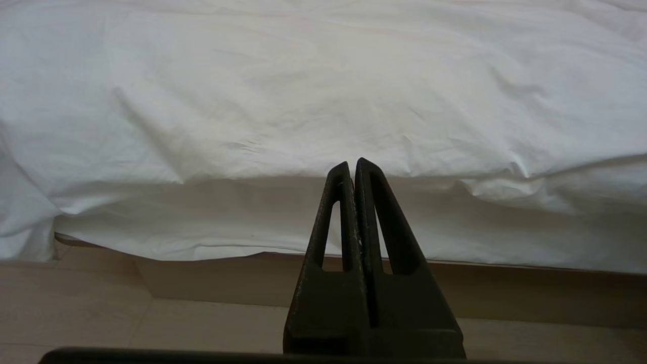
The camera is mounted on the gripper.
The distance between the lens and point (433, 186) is 41 cm.
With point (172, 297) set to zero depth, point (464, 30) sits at -36 cm.
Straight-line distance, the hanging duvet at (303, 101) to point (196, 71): 14 cm.
